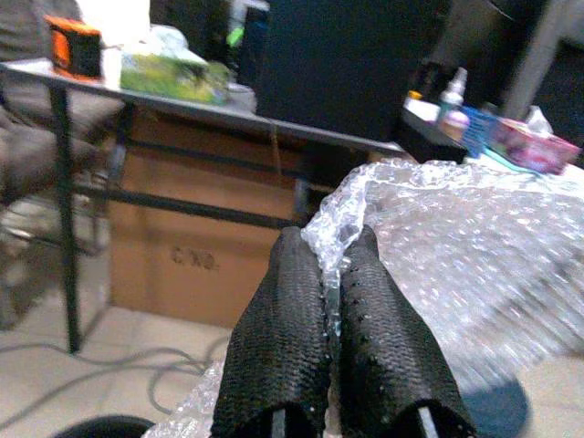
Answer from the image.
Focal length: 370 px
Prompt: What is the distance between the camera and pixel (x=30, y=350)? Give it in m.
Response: 0.929 m

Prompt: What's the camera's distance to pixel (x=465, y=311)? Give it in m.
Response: 0.138 m

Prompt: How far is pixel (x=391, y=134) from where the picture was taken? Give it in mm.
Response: 746 mm

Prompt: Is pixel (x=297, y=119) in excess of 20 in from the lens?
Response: yes

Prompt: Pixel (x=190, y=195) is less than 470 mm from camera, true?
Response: no

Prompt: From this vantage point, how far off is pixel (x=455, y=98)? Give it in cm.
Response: 83.3 cm

